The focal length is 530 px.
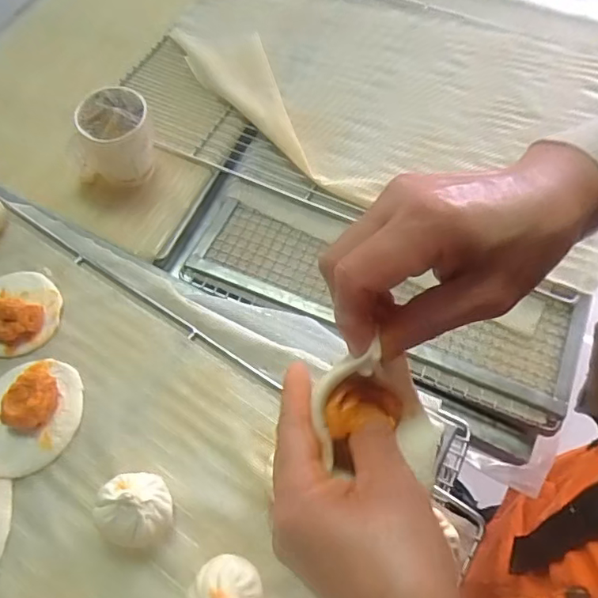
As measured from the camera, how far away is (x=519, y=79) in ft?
2.254

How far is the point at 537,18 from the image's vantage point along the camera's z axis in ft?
2.436

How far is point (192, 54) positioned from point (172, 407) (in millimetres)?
471

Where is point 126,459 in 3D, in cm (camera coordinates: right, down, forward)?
(-14.2, 13.2, 43.8)

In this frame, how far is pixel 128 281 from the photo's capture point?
1.732 feet

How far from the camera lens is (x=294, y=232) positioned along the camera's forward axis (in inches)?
22.76

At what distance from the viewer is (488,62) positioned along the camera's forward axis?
0.701m

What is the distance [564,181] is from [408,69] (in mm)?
527

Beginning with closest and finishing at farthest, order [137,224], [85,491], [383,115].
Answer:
[85,491] < [137,224] < [383,115]

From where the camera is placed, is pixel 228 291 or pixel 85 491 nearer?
pixel 85 491

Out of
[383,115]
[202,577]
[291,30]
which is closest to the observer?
[202,577]

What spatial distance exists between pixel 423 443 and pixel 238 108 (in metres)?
0.508

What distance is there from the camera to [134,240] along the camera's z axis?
564 millimetres

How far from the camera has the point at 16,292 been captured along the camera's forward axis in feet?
1.634

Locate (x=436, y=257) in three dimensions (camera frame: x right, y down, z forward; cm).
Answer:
(5.6, -1.7, 21.8)

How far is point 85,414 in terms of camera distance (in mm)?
453

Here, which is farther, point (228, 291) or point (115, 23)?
point (115, 23)

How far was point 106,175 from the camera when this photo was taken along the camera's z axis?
57.7 centimetres

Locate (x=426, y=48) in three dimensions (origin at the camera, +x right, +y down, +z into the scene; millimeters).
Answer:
(171, -335, 714)

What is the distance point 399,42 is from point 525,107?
7.62 inches

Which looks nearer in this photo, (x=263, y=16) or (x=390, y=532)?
(x=390, y=532)

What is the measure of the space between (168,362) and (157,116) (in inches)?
12.89

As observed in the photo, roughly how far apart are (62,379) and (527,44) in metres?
0.704
